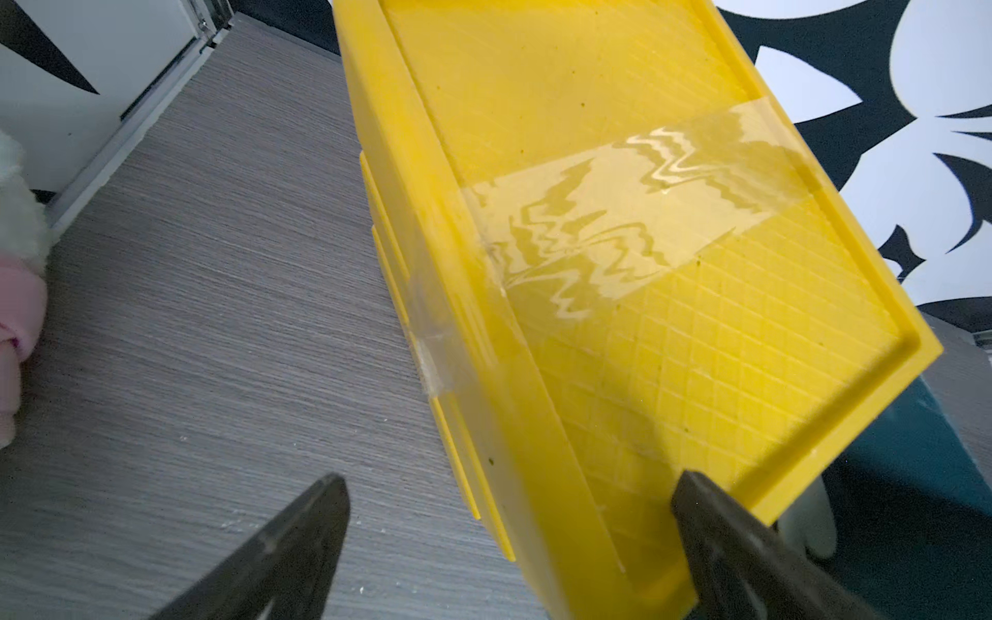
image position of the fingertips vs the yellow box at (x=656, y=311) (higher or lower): Lower
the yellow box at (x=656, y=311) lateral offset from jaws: Right by 0.049 m
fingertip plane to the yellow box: 0.036 m
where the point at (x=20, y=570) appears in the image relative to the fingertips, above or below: Below
